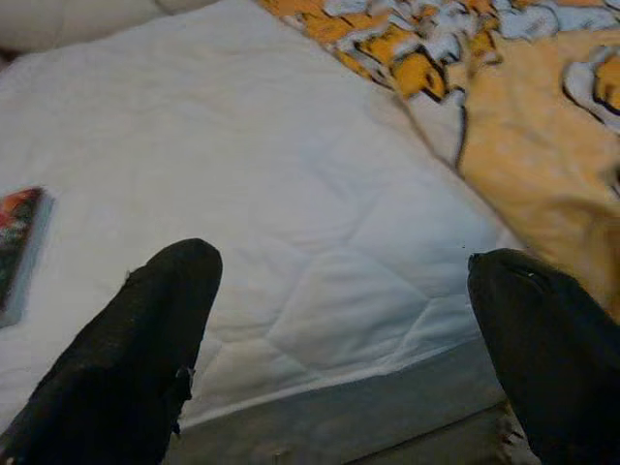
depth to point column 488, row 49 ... 509mm
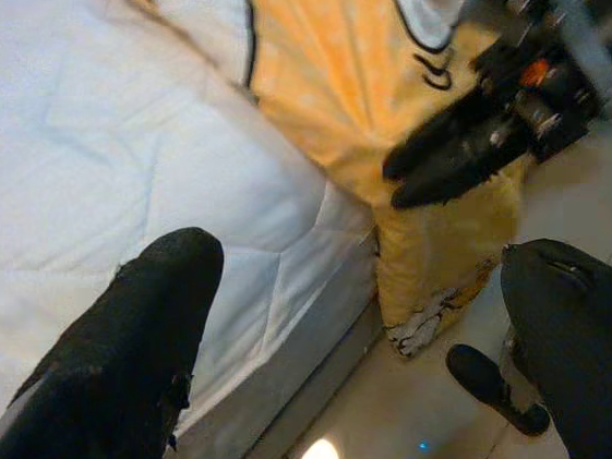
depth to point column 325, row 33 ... 307mm
